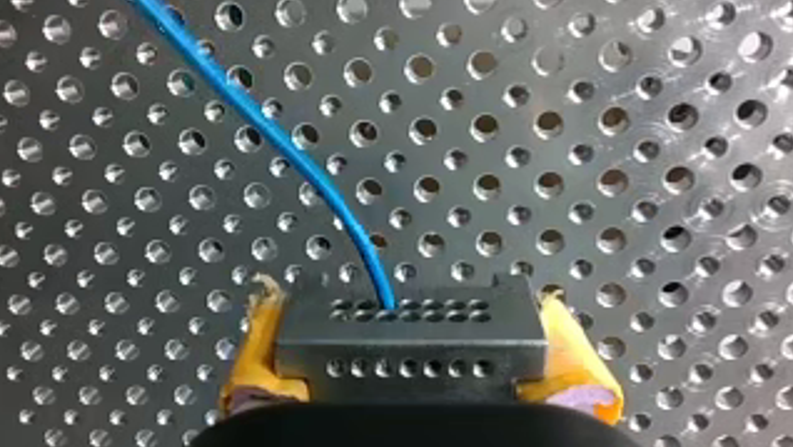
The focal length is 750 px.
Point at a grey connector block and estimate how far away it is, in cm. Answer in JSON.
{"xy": [447, 348], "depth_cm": 11.8}
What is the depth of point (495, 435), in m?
0.087
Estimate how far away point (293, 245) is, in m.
0.266
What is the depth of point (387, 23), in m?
0.236
